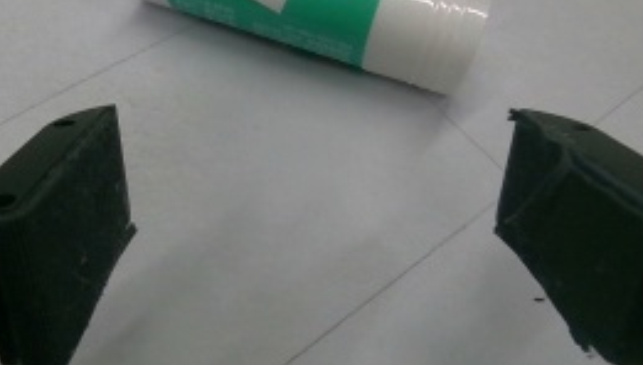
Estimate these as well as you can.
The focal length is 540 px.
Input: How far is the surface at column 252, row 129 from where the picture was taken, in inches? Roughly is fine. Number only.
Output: 5
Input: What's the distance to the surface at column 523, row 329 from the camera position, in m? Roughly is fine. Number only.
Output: 0.12
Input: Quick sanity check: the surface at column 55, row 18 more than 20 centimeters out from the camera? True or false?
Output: False
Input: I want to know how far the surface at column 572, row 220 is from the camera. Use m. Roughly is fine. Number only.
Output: 0.09
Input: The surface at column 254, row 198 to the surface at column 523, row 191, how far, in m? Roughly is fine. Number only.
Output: 0.06
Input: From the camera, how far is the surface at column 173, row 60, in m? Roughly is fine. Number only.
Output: 0.15
